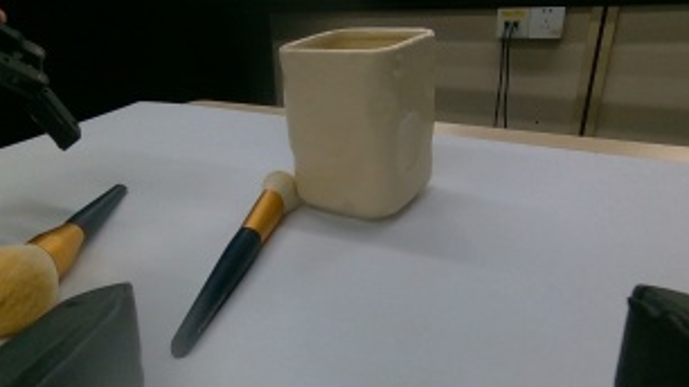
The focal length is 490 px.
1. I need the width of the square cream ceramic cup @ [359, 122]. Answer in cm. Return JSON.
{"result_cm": 9.7}
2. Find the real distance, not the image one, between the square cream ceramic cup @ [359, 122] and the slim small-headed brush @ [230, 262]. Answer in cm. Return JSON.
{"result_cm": 11.1}
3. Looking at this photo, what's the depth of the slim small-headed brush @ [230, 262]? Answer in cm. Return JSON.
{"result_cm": 27.8}
